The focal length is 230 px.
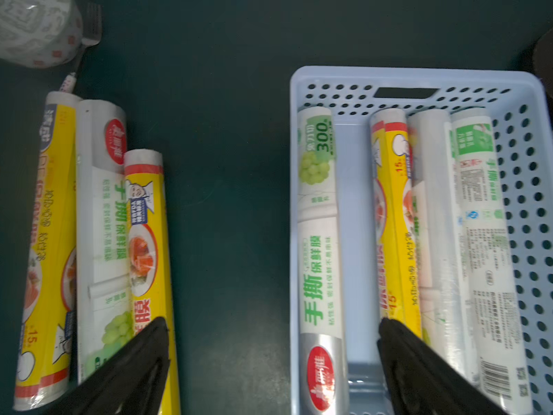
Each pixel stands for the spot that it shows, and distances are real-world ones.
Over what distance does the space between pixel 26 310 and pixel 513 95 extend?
54.1 centimetres

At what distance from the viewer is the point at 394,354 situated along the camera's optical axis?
87 millimetres

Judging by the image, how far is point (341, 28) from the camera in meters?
0.315

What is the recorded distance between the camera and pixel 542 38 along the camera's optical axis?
30.6 cm

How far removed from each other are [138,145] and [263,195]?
0.556ft

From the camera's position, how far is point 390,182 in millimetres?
252

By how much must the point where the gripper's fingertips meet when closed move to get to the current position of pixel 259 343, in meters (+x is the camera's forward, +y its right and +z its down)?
(0.170, -0.020, 0.096)

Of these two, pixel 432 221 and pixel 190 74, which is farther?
pixel 190 74

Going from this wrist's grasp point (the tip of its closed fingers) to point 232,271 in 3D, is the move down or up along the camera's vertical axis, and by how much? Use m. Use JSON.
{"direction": "down", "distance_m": 0.022}

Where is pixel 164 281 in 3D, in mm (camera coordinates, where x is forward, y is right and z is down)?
(247, -118, 72)

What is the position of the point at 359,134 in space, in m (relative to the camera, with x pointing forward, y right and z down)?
(0.294, 0.106, -0.088)

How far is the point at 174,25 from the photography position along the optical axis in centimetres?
31.4

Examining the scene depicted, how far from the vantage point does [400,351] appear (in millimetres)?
83

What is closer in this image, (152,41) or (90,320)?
(90,320)

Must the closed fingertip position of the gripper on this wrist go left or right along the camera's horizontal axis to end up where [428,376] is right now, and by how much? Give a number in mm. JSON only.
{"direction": "right", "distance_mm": 44}

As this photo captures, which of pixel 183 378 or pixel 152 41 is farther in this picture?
pixel 152 41

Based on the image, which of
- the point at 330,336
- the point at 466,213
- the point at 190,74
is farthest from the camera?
the point at 190,74

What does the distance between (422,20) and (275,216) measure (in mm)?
330

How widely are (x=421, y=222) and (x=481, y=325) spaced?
107 millimetres

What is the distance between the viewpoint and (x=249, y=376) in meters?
0.263

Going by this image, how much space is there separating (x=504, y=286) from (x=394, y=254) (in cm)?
10.4

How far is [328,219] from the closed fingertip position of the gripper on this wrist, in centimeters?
15.3

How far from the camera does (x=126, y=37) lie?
31.1 cm

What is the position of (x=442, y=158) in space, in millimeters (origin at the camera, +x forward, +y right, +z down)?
(241, 175, -49)

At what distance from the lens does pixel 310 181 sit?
24.3 centimetres

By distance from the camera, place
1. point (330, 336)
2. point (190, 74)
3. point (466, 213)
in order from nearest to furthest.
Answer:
point (330, 336)
point (466, 213)
point (190, 74)

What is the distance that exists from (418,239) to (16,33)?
18.49 inches
